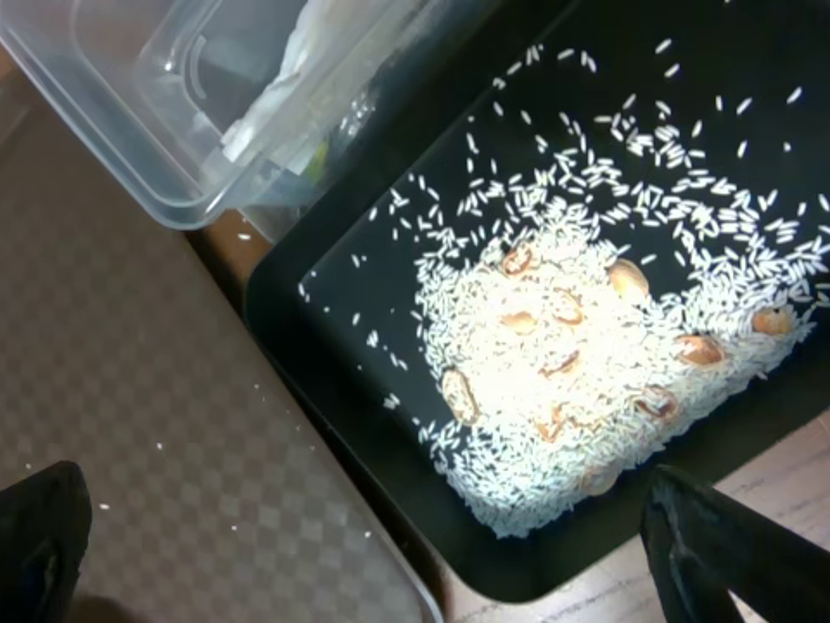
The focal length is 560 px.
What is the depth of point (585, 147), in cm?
24.1
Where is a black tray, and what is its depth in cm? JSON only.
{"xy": [510, 568], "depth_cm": 25.6}
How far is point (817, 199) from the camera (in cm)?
21.6
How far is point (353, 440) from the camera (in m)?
0.252
